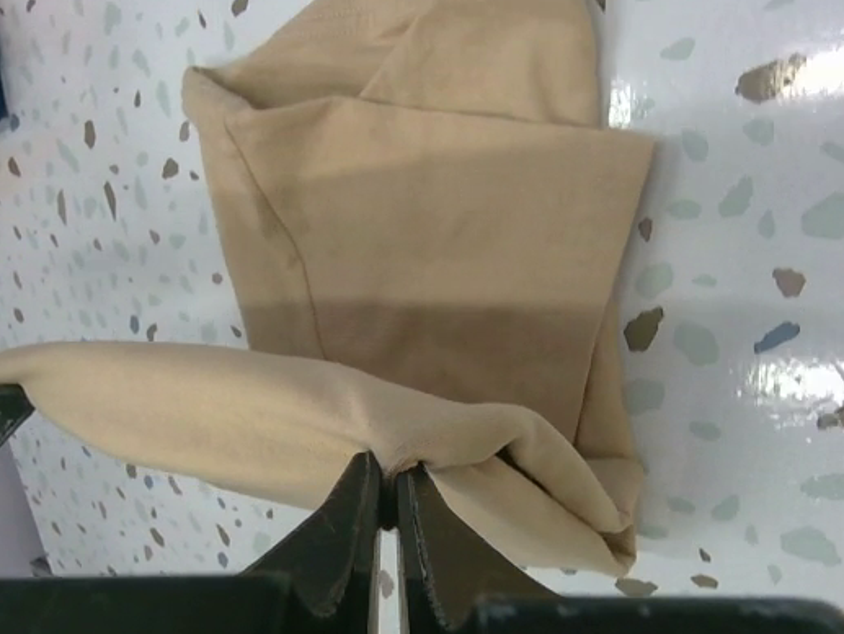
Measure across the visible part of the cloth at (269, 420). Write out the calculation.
True size ≈ 24.9 cm
Edge pixels: (4, 353), (621, 511)
Apparent size = sqrt((621 - 4)^2 + (511 - 353)^2) = 637 px
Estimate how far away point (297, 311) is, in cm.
35.2
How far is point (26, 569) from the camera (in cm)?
80.7
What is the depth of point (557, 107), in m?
0.240
